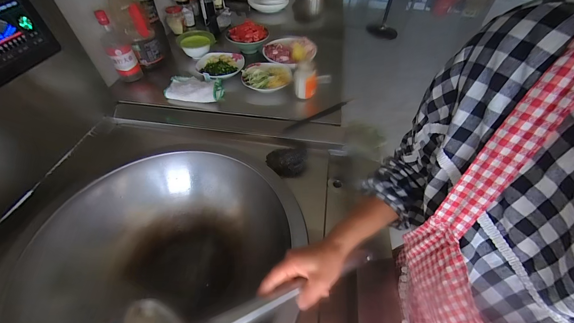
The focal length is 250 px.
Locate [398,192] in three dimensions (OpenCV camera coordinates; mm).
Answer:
(164, 46, 364)

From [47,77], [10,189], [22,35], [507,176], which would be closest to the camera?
[507,176]

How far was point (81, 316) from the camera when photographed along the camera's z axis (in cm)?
42.6

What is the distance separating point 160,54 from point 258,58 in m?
0.388

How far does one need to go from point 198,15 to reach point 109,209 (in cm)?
105.3

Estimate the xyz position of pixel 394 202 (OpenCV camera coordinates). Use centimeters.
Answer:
(15.8, 6.1, 36.4)

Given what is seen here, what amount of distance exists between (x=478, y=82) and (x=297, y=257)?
0.278 m

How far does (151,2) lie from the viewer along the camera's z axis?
859 mm

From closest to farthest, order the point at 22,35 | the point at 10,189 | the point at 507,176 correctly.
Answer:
the point at 507,176, the point at 22,35, the point at 10,189

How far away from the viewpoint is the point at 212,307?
60.4 cm

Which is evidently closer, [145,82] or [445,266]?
[445,266]

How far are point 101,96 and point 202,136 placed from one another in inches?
14.33

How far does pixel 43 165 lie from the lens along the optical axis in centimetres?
75.7

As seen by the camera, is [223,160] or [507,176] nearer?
[507,176]

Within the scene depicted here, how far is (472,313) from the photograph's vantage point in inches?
8.27

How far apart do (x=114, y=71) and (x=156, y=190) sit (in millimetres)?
449

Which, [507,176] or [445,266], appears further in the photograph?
[445,266]

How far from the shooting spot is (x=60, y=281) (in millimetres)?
424

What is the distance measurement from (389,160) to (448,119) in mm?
156

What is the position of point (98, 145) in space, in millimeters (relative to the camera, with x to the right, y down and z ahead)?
(-566, -49, 744)

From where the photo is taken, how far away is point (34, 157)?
2.434 ft

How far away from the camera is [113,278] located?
1.638 ft

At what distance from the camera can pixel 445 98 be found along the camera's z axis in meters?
0.239
